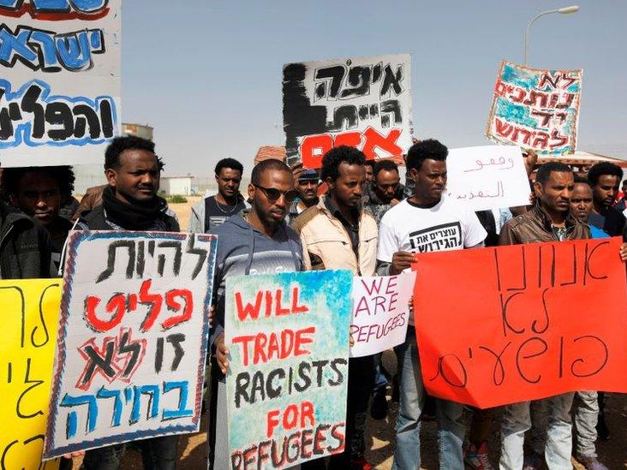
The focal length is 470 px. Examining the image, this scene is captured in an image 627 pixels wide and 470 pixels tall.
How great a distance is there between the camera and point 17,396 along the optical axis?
2326 mm

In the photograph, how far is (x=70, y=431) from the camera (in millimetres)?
2364

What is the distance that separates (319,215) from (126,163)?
1.42 metres

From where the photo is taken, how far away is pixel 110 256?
7.76 ft

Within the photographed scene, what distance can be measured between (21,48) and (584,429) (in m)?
5.16

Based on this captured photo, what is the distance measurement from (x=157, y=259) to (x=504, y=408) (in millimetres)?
2562

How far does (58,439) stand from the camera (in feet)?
7.66

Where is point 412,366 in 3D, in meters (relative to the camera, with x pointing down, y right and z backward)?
(0.92, 0.70, -3.25)

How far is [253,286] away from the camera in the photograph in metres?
2.58

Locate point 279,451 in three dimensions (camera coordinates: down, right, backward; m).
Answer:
(1.25, -0.19, -2.72)

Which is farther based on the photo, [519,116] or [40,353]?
[519,116]

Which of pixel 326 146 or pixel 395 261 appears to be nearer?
pixel 395 261

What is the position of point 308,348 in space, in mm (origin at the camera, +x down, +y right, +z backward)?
(667, -24, -2773)

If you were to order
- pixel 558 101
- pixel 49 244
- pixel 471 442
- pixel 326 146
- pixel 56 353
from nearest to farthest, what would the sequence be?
pixel 56 353 → pixel 49 244 → pixel 471 442 → pixel 326 146 → pixel 558 101

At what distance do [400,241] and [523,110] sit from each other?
4.63m

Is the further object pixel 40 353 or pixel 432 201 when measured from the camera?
pixel 432 201

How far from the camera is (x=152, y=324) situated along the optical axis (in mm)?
2495

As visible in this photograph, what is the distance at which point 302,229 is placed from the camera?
3.54m

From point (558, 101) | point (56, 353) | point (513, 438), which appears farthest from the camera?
point (558, 101)

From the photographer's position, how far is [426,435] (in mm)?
4528

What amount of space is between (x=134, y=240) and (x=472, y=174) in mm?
3539

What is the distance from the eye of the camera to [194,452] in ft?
14.3

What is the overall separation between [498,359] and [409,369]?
61cm
